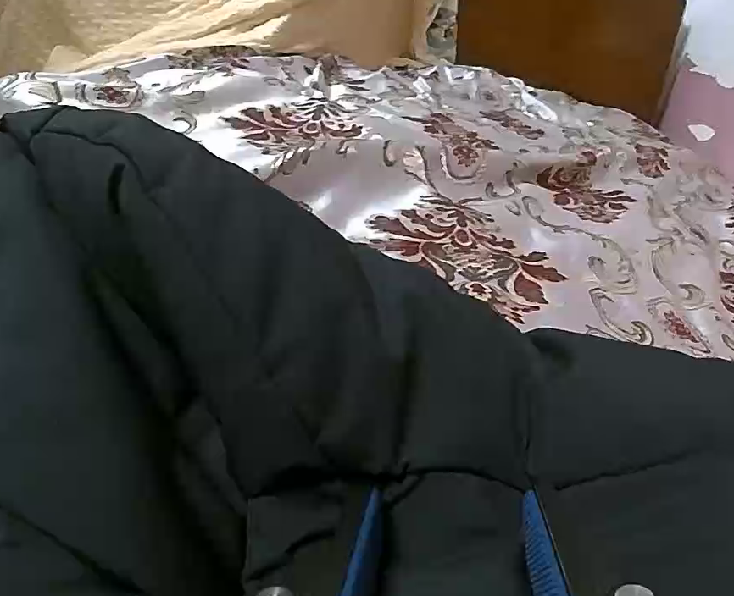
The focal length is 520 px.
1. How much further from the lens than the black padded jacket located at (202, 373) is the floral bedspread located at (542, 178)? Tell me briefly.
Estimated 47.9 cm.
2. What is the depth value of the wooden headboard located at (566, 8)? Answer in a sentence.
It's roughly 124.8 cm from the lens.
3. How far is the floral bedspread located at (542, 178) to the wooden headboard located at (566, 8)? Tell me briefly.
About 100.7 cm, straight-line.
4. What's the straight distance from point (141, 383) over to the black padded jacket located at (202, 373)? Tell me briefly.
About 1.7 cm, straight-line.
5. Roughly how far is point (598, 422) from point (167, 8) in the actual scene? Tell me briefly.
Close to 95.6 cm.
6. Relative to the camera, is point (376, 217) farther off than point (372, 452)? Yes or no?
yes
7. Along the viewing direction, how far away is point (206, 94)? Tell me briefly.
Approximately 51.1 cm.
